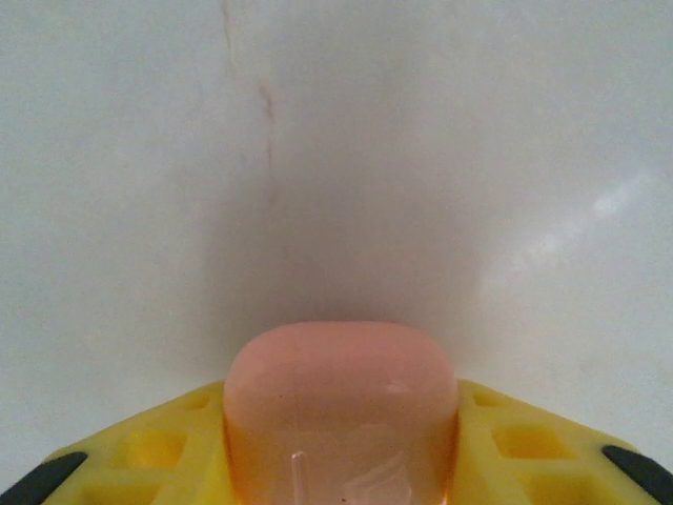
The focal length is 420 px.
[INFO] depth of point (317, 225): 3.4 inches
[INFO] depth of point (552, 242): 3.5 inches
[INFO] point (34, 77) z distance from camera: 3.0 inches
[INFO] camera depth of the salmon-pink charging case near (342, 405): 2.7 inches
[INFO] point (305, 51) distance from lens: 2.9 inches
[INFO] direct distance point (301, 192)–the salmon-pink charging case near (342, 405): 1.6 inches
